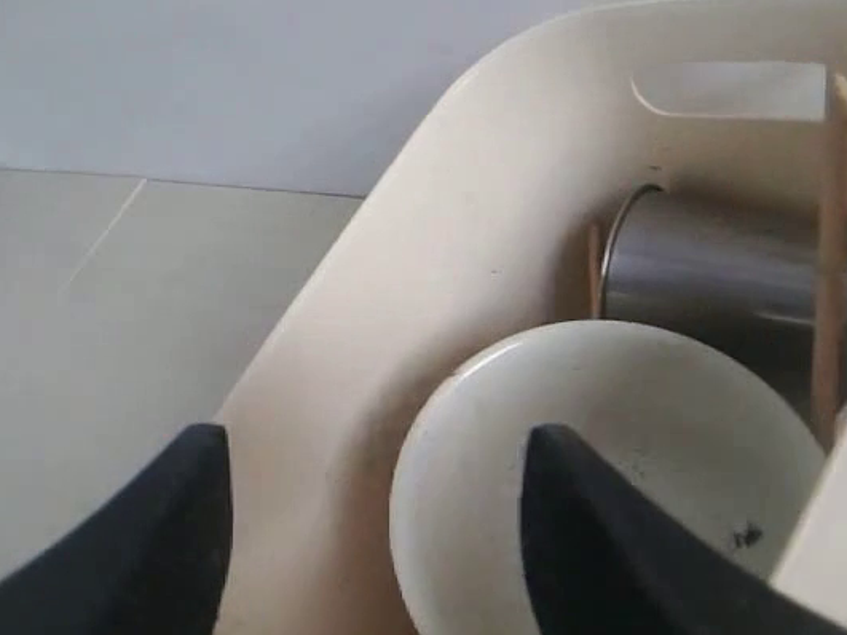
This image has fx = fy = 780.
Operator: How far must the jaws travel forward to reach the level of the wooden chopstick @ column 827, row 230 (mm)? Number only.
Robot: 155
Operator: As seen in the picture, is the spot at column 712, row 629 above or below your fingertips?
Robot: below
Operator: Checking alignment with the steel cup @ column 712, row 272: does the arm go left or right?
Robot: right
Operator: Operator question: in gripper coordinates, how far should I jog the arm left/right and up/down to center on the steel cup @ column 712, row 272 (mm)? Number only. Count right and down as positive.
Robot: [123, 30]
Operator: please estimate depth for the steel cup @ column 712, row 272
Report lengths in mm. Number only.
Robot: 286
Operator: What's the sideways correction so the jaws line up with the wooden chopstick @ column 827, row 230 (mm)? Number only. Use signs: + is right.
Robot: 155
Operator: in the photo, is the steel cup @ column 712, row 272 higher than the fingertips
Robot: yes
